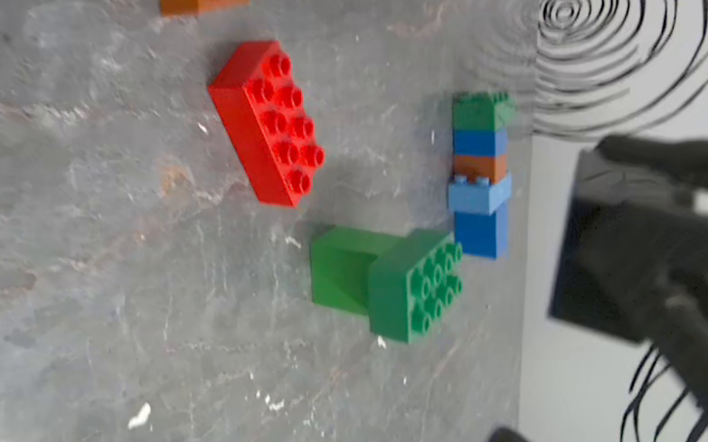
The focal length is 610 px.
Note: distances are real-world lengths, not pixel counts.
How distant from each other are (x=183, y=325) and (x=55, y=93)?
0.11 m

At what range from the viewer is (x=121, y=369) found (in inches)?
8.35

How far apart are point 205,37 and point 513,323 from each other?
0.59 meters

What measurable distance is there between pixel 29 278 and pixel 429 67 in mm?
357

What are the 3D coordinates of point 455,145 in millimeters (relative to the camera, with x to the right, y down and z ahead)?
(76, -59, 531)

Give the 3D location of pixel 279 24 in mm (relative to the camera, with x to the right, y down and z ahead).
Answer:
(-35, -87, 283)

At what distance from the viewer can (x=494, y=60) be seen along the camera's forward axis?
0.63 metres

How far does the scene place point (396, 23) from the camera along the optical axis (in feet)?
1.35

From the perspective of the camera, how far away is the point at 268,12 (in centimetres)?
27.4

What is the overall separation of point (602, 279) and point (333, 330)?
0.729 feet

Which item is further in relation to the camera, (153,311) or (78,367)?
(153,311)

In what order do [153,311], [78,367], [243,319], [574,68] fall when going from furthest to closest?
[574,68], [243,319], [153,311], [78,367]

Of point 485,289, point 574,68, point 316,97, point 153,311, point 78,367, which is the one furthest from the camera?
point 574,68

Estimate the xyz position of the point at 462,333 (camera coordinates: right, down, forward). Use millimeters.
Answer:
(83, 85, 588)

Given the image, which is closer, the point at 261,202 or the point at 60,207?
the point at 60,207

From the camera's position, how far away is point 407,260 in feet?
1.00

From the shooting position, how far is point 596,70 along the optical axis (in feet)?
2.71

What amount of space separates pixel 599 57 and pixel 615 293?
0.74 metres

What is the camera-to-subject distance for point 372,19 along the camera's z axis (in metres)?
0.38

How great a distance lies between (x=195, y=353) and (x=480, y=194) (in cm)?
31.8

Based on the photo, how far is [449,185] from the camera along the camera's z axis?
52.5cm

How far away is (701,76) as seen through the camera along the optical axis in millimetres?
788
